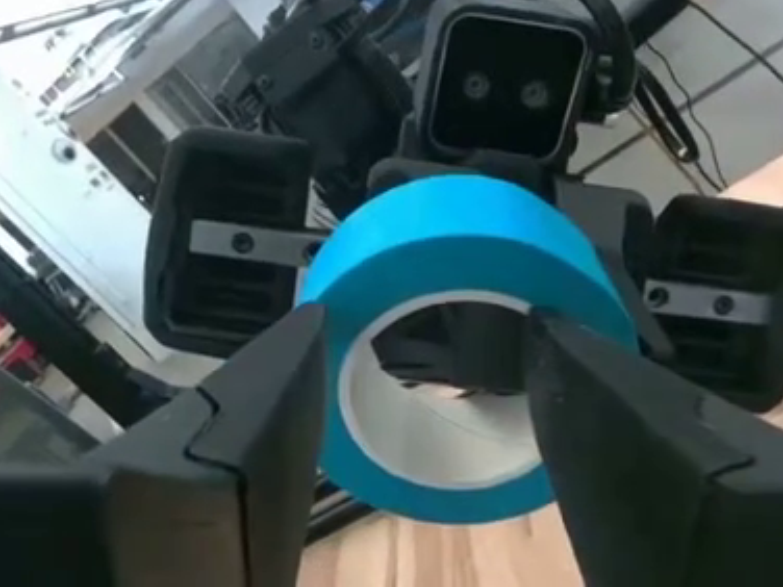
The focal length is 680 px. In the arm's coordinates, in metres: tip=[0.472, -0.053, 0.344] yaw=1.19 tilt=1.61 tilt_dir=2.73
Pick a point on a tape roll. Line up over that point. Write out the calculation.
Tape roll: pixel (457, 240)
Spot straight below the gripper: (430, 331)
Offset right in the image ≈ 0.013 m
Offset up in the image ≈ -0.003 m
Image right, in the arm's axes = (cos(yaw), sin(yaw)) = (cos(1.19), sin(1.19)) = (0.372, 0.928)
Image up, in the arm's axes = (-sin(yaw), cos(yaw)) = (-0.928, 0.372)
Move = offset right * image right + offset up * image up = 0.013 * (0.372, 0.928) + (-0.003) * (-0.928, 0.372) = (0.008, 0.011) m
Goal = tip + move = (0.472, -0.053) + (0.008, 0.011) = (0.480, -0.042) m
Length of the move = sqrt(0.008^2 + 0.011^2) = 0.014 m
Lined up before the move (within 0.02 m)? 0.014 < 0.02, so yes
